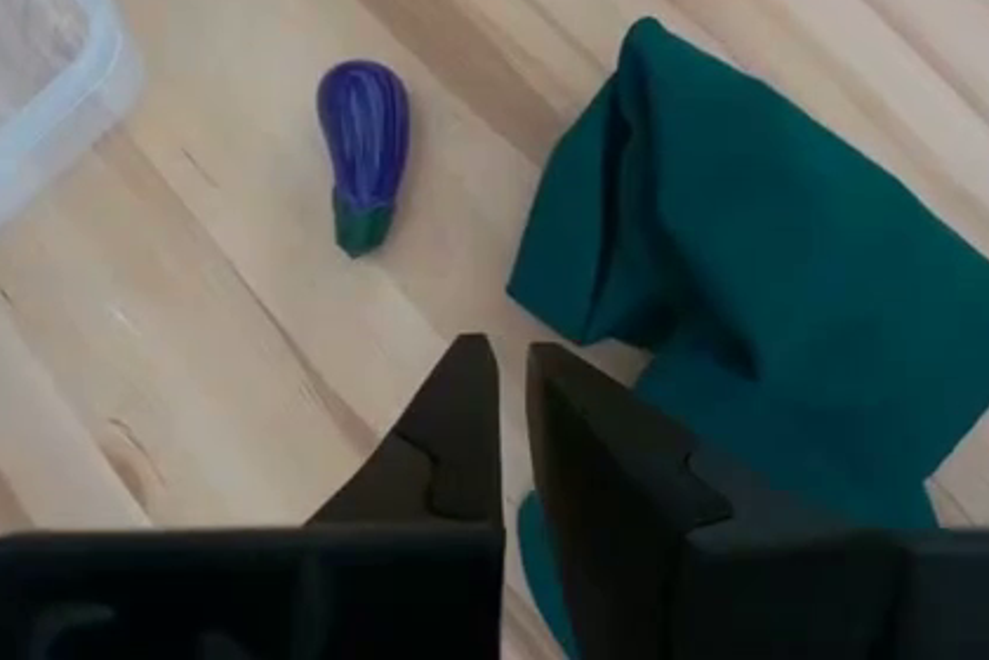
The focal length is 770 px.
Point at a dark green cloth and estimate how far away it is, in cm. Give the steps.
Position in the image: (731, 248)
Endpoints: (556, 147), (977, 416)
Apparent size = √((977 − 556)² + (416 − 147)²) = 500 px
Real size ≈ 16.7 cm
Distance from the camera = focal length × real size ÷ apparent size = 770 × 16.7 ÷ 500 = 25.7 cm
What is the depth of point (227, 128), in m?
0.324
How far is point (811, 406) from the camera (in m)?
0.239
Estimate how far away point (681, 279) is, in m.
0.255
